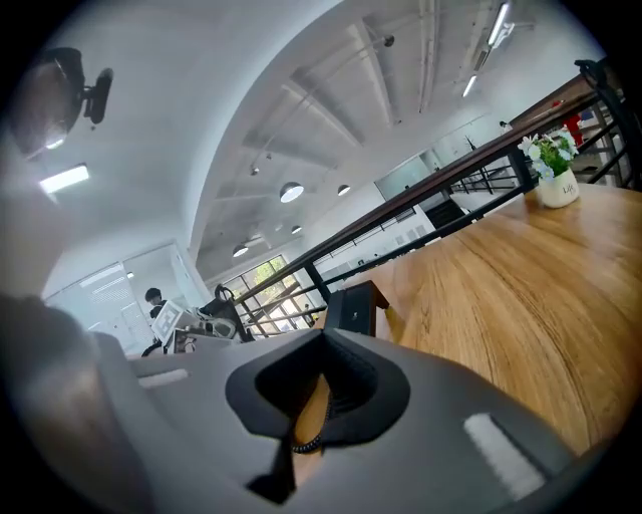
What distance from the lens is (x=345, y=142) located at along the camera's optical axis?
4.241 metres

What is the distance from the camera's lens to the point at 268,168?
3.466 metres

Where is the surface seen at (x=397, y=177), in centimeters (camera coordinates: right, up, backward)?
(293.4, 302.0, -524.7)

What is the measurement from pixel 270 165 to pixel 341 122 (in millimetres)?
2252

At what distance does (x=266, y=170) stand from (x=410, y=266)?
413.1 centimetres

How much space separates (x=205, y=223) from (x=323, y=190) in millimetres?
4921

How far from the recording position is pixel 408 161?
16.076 feet

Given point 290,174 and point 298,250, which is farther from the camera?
point 298,250

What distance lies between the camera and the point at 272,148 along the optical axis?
121.21 inches

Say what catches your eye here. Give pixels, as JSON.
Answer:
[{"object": "white vase", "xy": [556, 188]}]

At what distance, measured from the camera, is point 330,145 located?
407.6 centimetres

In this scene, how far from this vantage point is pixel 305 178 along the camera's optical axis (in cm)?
486.8

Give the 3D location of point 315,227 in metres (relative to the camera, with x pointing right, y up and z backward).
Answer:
(-0.335, 1.221, -6.838)

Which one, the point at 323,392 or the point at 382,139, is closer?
the point at 323,392

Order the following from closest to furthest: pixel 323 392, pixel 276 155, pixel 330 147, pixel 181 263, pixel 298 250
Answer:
pixel 323 392 < pixel 181 263 < pixel 276 155 < pixel 330 147 < pixel 298 250

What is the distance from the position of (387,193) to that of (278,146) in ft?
14.359

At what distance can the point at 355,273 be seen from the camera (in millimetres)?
870

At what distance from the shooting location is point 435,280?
1.083 ft
